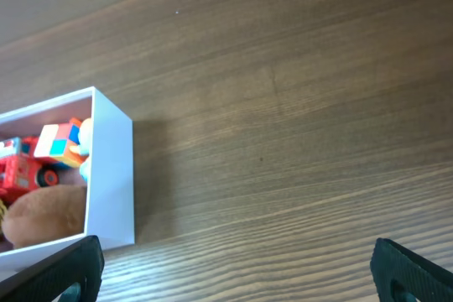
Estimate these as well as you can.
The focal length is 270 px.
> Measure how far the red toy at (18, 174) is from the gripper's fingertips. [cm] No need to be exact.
39 cm
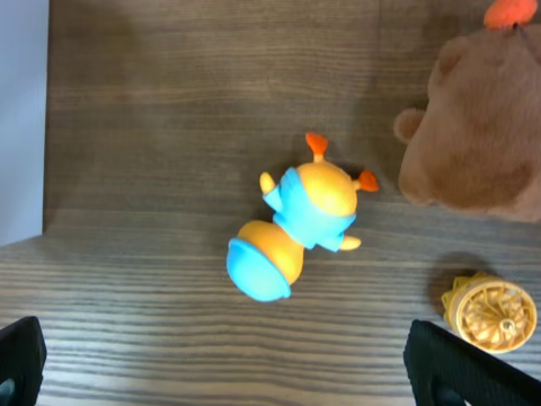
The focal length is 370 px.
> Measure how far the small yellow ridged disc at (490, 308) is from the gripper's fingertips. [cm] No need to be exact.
23 cm
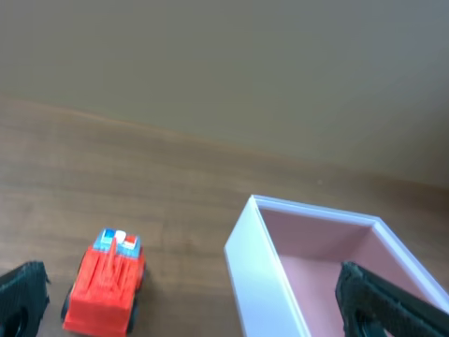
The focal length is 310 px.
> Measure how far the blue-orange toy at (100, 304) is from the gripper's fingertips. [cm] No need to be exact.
17 cm
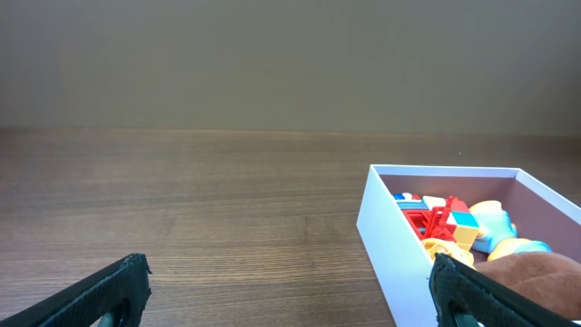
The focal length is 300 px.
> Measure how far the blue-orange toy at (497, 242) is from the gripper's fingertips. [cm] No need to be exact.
33 cm
